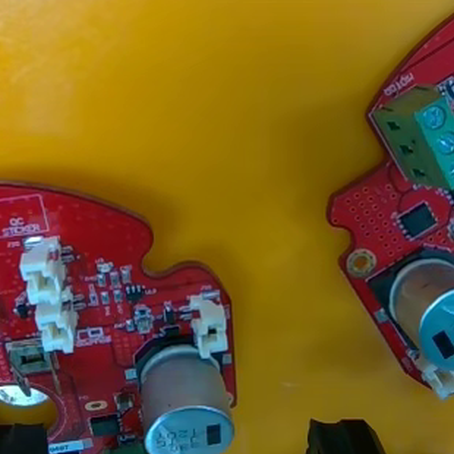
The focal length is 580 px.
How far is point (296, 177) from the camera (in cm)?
11.2
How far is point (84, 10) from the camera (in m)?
0.10
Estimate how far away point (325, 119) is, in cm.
10.9
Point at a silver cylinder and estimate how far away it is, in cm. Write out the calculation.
Position in the image: (185, 406)
Edges: (142, 409), (229, 401)
Span in the image = sqrt((229 - 142)^2 + (409 - 401)^2) = 87 px
True span: about 1.6 cm
Depth = focal length * true span / span in the image = 580 * 1.6 / 87 = 10.7 cm
